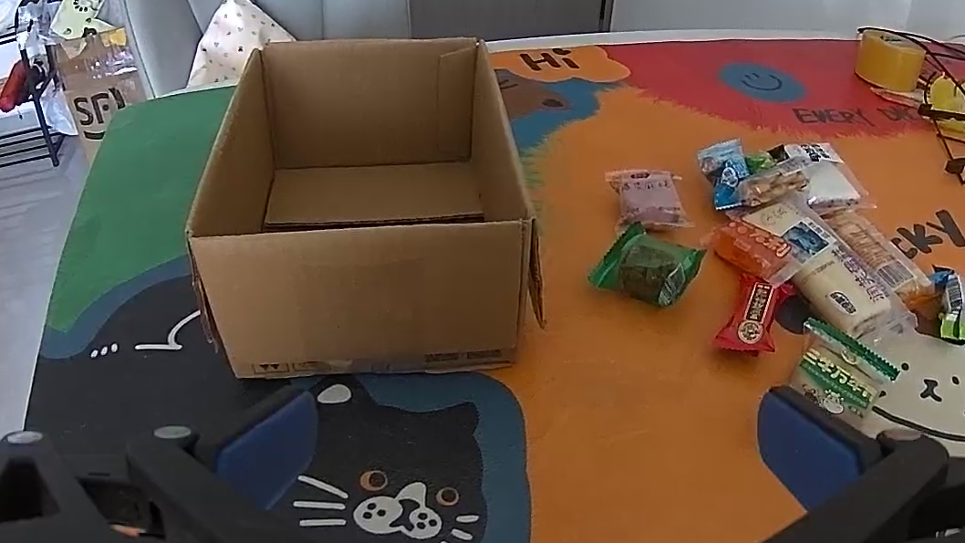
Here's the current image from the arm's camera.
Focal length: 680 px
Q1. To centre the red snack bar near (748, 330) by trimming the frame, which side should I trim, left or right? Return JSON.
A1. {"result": "left"}

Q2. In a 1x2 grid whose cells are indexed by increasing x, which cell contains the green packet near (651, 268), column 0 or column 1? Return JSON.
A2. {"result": "column 1"}

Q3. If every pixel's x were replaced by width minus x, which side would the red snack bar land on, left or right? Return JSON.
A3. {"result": "left"}

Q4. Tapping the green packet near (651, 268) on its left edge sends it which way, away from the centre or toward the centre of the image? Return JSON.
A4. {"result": "away from the centre"}

